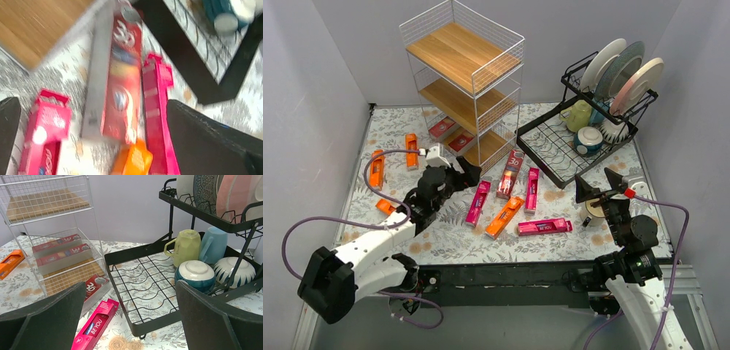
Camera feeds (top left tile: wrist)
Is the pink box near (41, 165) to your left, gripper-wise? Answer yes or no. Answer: yes
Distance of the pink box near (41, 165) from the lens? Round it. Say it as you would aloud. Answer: twenty-five centimetres
